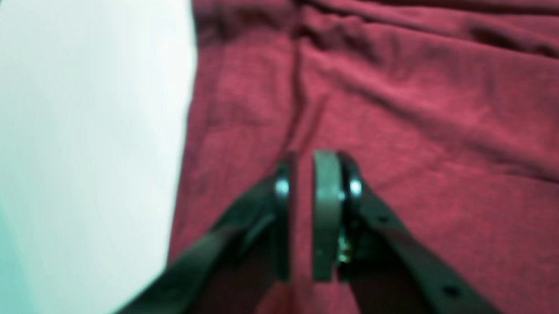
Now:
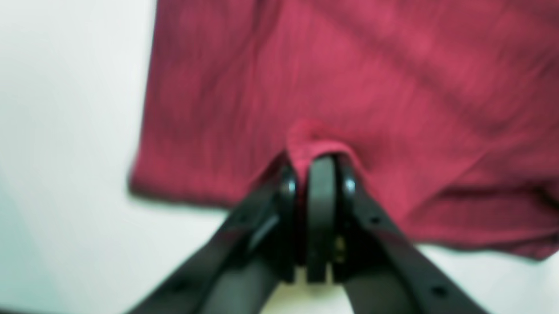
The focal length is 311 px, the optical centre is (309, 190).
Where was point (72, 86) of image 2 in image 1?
[96, 238]
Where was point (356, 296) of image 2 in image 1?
on the gripper
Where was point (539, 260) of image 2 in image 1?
out of view
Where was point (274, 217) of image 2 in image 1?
on the gripper
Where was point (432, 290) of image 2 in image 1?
on the gripper
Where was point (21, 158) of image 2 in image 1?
out of view
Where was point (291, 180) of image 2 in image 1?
on the gripper
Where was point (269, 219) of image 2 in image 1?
on the gripper
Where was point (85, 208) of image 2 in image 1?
out of view
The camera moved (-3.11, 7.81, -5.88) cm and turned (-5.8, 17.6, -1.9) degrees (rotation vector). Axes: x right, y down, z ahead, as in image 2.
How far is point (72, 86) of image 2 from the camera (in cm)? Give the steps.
Match in image 1: (96, 238)
Lens distortion: small
With the camera's turn undone = (96, 238) rotated by (5.8, -17.6, 1.9) degrees = (-87, 205)
Parallax in x = -87 - 72 = -159 px
Pixels from centre = -87 - 309 = -396 px
Depth = (focal length * move right - pixels from centre * move ahead) / parallax = (311 * (-3.11) - (-396) * (-5.88)) / (-159) = (-967.21 - 2328.48) / (-159) = -3295.69 / (-159) = 20.7 cm
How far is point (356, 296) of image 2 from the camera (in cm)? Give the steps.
Match in image 1: it moves with the camera, so can't triangulate
Depth by eye: about 9.2 cm
